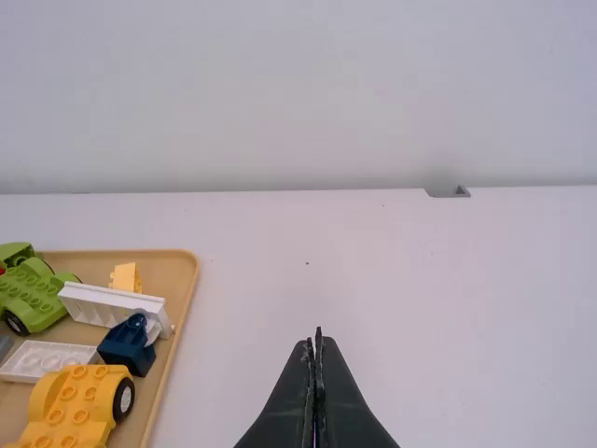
How far away from the viewer does the spot at (86, 47) sit?
17.9 inches.
What's the camera-distance offset of the spot at (499, 39) beyond the small yellow block at (126, 277)?
5.2 inches.
The spot at (398, 412): more than 15 inches from the lens or not?
No.
From where this photo was taken, how far away is the spot at (101, 135)?
20.5 inches.
How much is the distance from the spot at (472, 40) to the small yellow block at (126, 277)?
20.2 inches.
Give the 3D distance separating the spot at (499, 39) and the spot at (101, 135).
22.4 inches.
Which one is deeper in the image, the spot at (276, 262) or the spot at (26, 432)?
The spot at (276, 262).
Estimate how far from the lens the spot at (472, 40) is.
19.0 inches.
